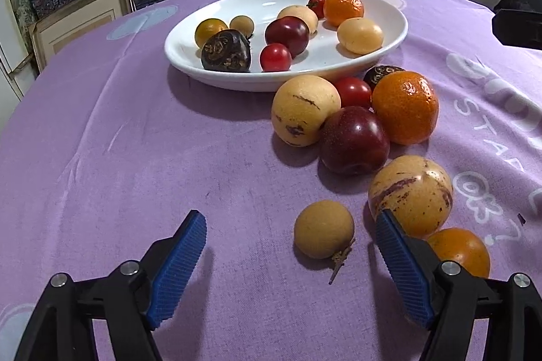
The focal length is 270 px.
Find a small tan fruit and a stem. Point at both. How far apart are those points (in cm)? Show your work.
Small tan fruit: pixel (324, 228), depth ≈ 12.0 cm
Stem: pixel (341, 260), depth ≈ 12.5 cm
Offset in the image plane ≈ 2.2 cm
Depth offset = 12.5 - 12.0 = 0.5 cm
Total distance = sqrt(offset in the image plane^2 + depth offset^2) = sqrt(2.2^2 + 0.5^2) = 2.3 cm
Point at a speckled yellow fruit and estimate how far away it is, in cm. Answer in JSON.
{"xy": [410, 195], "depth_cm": 11.2}
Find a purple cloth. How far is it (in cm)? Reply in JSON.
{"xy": [114, 150], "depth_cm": 19.8}
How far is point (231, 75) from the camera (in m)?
0.18
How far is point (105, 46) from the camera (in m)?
0.40
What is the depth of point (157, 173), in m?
0.18
